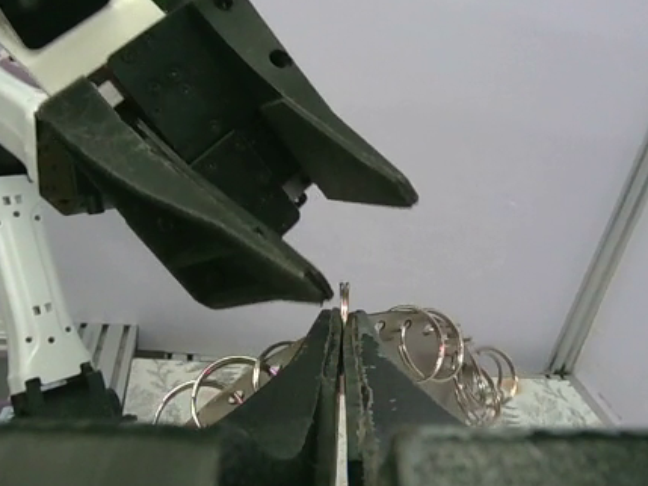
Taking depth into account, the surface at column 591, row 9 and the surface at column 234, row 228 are 768 millimeters apart.
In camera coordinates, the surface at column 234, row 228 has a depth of 196 millimeters.
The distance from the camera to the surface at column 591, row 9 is 780 millimeters.
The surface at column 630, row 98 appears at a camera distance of 846 millimeters.
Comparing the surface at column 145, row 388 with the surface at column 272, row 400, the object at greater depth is the surface at column 145, row 388.
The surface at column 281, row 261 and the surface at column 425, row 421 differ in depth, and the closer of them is the surface at column 425, row 421.
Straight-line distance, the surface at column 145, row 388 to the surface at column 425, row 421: 757 millimeters.
